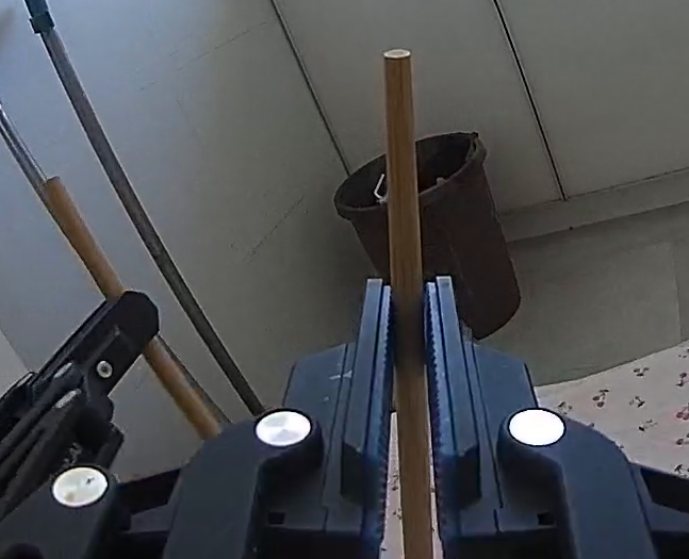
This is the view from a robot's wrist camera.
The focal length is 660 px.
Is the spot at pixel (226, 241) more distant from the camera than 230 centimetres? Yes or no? no
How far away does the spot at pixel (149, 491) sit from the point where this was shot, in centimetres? 8.1
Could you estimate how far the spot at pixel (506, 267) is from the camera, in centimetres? 108.8
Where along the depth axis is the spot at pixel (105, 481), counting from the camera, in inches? 3.0
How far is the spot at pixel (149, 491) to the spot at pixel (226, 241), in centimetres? 91.5
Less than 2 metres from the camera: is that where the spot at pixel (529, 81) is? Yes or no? yes
